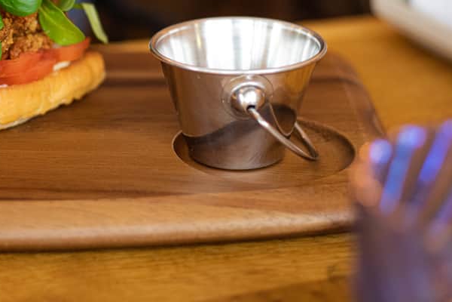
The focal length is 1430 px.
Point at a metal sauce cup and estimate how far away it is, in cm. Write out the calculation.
Pixel: (239, 87)
Edge pixels: (190, 22), (304, 158)
Apparent size = sqrt((304 - 190)**2 + (158 - 22)**2) = 177 px
Actual size ~ 6.9 cm
Depth = focal length * actual size / apparent size = 1430 * 6.9 / 177 = 55.7 cm
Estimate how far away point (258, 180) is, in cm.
55.3
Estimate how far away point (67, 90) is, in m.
0.638
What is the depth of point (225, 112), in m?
0.546
